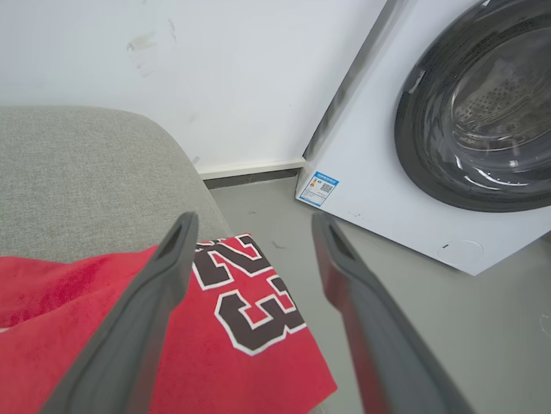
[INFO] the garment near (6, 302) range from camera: 130 millimeters.
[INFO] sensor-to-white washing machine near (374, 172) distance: 731 millimeters.
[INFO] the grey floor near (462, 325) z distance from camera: 729 millimeters.
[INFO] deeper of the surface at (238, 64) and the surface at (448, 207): The surface at (448, 207).
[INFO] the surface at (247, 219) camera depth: 719 millimeters.
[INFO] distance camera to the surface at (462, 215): 764 millimeters.
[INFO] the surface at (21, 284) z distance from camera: 138 millimeters.
